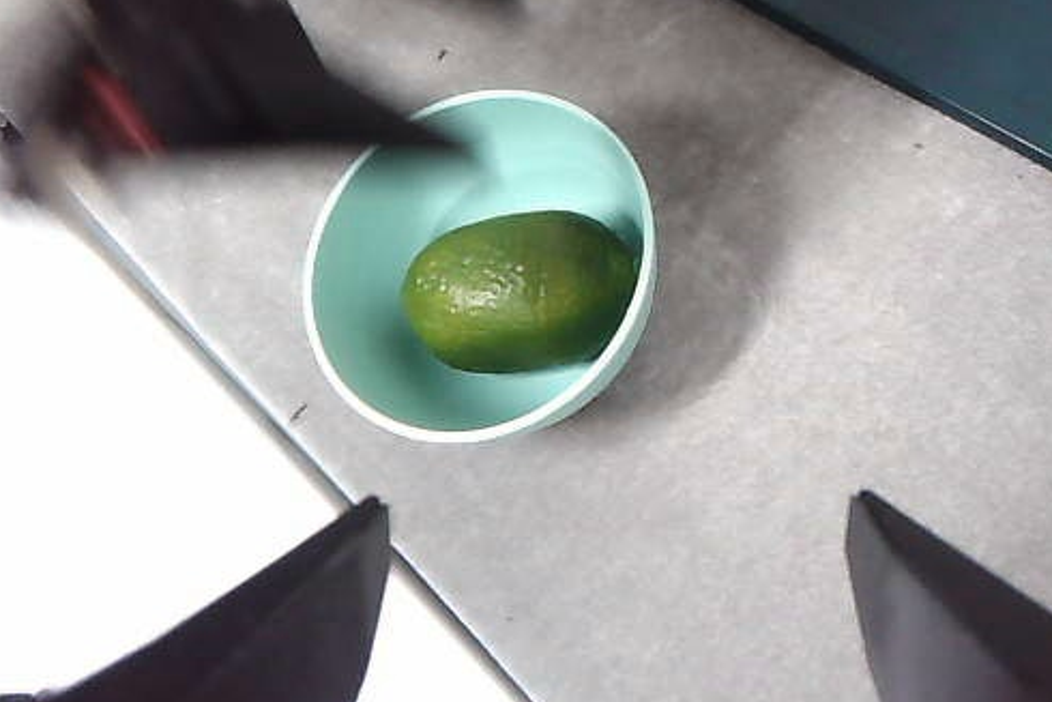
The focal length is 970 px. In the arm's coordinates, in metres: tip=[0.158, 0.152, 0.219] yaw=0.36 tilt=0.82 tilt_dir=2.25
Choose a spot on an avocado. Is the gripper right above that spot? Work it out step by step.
Avocado: at (518, 290)
Where the gripper would land: (817, 628)
Offset right in the picture ~ -0.079 m
Offset up in the picture ~ 0.097 m
Picture right, in the arm's axes = (cos(yaw), sin(yaw)) = (cos(0.36), sin(0.36)) = (0.936, 0.352)
Picture up, in the arm's axes = (-sin(yaw), cos(yaw)) = (-0.352, 0.936)
Move = offset right * picture right + offset up * picture up = -0.079 * (0.936, 0.352) + 0.097 * (-0.352, 0.936) = (-0.108, 0.063) m
Goal = tip + move = (0.158, 0.152) + (-0.108, 0.063) = (0.050, 0.215) m
Distance to move = sqrt((-0.108)**2 + 0.063**2) = 0.125 m
Lined up (within 0.02 m)? 0.125 >= 0.02, so no
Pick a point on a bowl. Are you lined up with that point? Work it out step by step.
Bowl: at (353, 320)
Where the gripper would land: (817, 628)
Offset right in the picture ~ -0.142 m
Offset up in the picture ~ 0.096 m
Picture right, in the arm's axes = (cos(yaw), sin(yaw)) = (cos(0.36), sin(0.36)) = (0.936, 0.352)
Picture up, in the arm's axes = (-sin(yaw), cos(yaw)) = (-0.352, 0.936)
Move = offset right * picture right + offset up * picture up = -0.142 * (0.936, 0.352) + 0.096 * (-0.352, 0.936) = (-0.167, 0.040) m
Goal = tip + move = (0.158, 0.152) + (-0.167, 0.040) = (-0.009, 0.192) m
Distance to move = sqrt((-0.167)**2 + 0.040**2) = 0.172 m
Lined up (within 0.02 m)? 0.172 >= 0.02, so no
